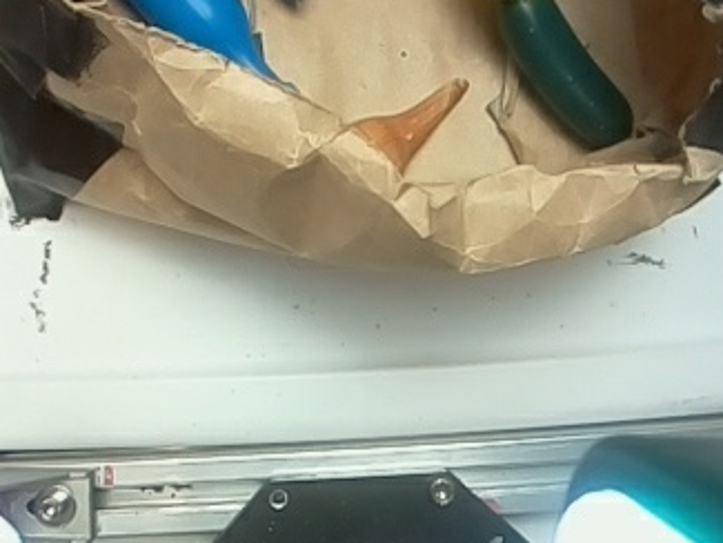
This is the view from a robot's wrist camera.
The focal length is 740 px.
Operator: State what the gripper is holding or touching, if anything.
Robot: The gripper doesn't appear to be holding or touching anything.
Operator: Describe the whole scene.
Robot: A crumpled brown paper bag or liner lies open on a white surface, with a smooth blue object and a dark green, cucumber-shaped object inside it. Along the bottom of the view there is a metal rail with a black bolted plate, and a teal object with a bright glow is in the lower right corner.
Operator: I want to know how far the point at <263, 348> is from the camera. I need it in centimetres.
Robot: Close to 29.7 cm.
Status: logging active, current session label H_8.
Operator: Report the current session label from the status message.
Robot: The current session label is H_8.
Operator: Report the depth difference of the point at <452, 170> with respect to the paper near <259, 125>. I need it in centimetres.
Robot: By about 12.1 cm.
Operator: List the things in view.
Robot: Crumpled brown paper, blue object, dark green cucumber-shaped object, white surface, metal rail, black plate, screws, glowing teal object
